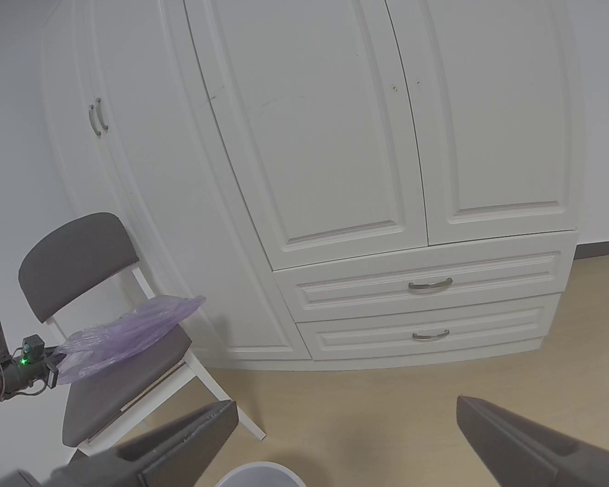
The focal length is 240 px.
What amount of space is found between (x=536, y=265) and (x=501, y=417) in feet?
2.038

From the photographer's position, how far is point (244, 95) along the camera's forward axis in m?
0.475

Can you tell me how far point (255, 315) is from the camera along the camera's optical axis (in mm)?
736

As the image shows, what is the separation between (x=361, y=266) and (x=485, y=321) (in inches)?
15.70

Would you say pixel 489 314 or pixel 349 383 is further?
pixel 349 383

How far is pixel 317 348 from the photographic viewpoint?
730 mm

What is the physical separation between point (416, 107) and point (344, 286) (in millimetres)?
434

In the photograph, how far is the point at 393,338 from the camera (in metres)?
0.635

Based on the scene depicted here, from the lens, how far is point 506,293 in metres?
0.469

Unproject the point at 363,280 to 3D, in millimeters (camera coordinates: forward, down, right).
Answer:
(573, 89, 145)

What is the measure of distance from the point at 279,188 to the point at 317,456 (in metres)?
0.714

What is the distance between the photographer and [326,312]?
648mm

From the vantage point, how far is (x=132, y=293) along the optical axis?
0.882 metres

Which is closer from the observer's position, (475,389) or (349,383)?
(475,389)

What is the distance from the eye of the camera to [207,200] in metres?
0.604

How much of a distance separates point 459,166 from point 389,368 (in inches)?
25.66

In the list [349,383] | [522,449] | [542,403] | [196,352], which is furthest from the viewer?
[196,352]

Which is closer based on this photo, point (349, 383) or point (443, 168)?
point (443, 168)

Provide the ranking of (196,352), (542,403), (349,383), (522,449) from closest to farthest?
(522,449) → (542,403) → (349,383) → (196,352)

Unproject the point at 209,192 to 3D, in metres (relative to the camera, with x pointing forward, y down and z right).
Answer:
(0.592, -0.131, -0.237)

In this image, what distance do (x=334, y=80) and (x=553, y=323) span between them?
105.6 centimetres

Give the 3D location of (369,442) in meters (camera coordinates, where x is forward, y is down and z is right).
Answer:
(0.493, 0.539, 0.162)

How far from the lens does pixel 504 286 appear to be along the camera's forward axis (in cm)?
46.4
